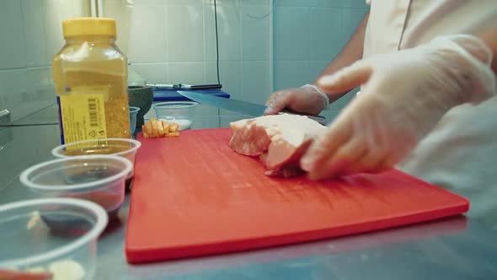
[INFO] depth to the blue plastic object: 1.440 m
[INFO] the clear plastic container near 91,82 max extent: 0.165 m
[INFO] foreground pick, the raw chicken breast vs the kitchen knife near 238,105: the raw chicken breast
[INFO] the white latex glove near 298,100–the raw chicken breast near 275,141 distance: 0.344 m
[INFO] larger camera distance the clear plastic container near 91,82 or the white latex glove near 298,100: the white latex glove
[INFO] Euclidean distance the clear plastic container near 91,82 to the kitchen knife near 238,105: 0.459 m
